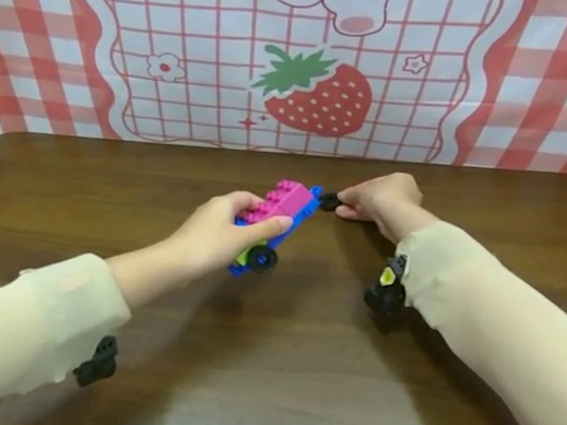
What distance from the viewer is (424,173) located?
741 mm

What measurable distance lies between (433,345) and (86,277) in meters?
0.324

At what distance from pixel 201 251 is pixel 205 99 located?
1.032ft

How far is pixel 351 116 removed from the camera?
0.666m

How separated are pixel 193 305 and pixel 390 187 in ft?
0.789

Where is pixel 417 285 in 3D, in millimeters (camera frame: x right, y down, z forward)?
(110, 65, 472)

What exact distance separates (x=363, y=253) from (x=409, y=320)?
10.3 cm

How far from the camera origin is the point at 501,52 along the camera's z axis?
0.588m

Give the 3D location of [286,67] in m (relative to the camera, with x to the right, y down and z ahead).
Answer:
(0.004, -0.187, 0.603)

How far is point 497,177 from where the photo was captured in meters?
0.730

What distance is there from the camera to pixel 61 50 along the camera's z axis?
0.618m

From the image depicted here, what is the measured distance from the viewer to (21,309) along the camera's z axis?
33.7 centimetres

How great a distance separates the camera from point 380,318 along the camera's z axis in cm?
53.1

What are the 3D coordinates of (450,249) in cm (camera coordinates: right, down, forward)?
(13.7, 3.1, 46.8)

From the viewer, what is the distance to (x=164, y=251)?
403 millimetres

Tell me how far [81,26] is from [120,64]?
0.068 m

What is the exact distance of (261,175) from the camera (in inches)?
28.70
